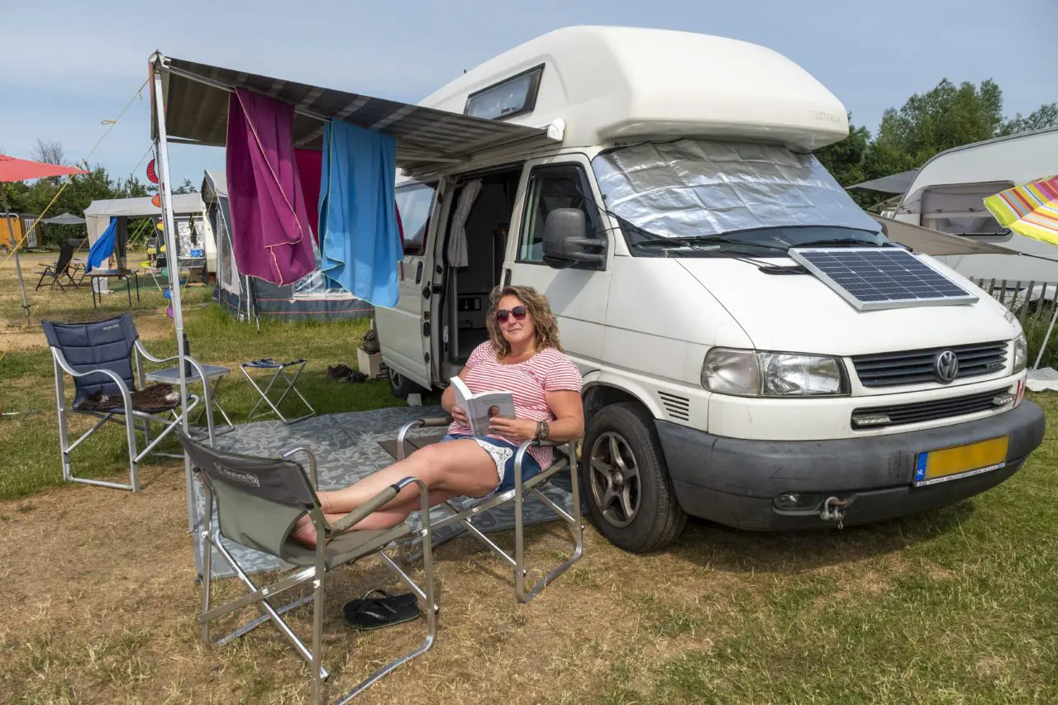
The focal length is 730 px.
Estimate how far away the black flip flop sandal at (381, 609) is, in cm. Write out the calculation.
Edges: (343, 617), (417, 599)
Physical size ≈ 33.4 cm
Size in pixels = √((417 - 343)² + (617 - 599)²) = 76 px
Distance = focal length × physical size / size in pixels = 730 × 33.4 / 76 = 320.8 cm
